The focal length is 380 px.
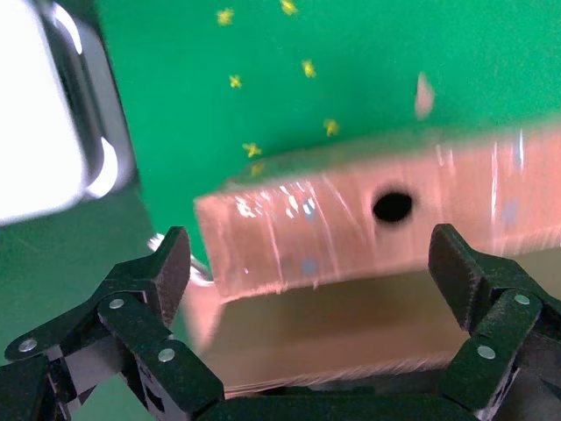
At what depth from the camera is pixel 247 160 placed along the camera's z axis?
0.40 m

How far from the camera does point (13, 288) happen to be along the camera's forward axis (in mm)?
472

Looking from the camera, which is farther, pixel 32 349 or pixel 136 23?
pixel 136 23

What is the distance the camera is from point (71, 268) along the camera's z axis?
1.492ft

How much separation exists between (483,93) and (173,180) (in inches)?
12.58

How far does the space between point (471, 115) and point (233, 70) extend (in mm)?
232

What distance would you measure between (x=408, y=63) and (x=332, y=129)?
0.300 feet

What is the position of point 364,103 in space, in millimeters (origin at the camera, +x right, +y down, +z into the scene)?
(81, -104, 369)

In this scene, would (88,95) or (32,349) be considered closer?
(32,349)

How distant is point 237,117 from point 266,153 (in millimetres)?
47

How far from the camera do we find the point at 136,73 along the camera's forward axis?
0.39 metres

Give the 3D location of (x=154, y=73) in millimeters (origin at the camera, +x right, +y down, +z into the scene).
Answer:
(-127, -138, 388)

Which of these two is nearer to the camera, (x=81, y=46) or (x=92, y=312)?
(x=92, y=312)

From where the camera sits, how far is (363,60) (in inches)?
14.19

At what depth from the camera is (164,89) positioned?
1.281 feet

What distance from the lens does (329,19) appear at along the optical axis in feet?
1.17

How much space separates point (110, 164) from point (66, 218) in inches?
3.50

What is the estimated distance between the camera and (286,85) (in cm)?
37.5

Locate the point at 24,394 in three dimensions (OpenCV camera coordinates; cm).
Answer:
(-5.0, 3.6, 7.5)

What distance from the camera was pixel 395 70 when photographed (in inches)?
14.13

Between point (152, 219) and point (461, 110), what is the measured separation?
33.7cm
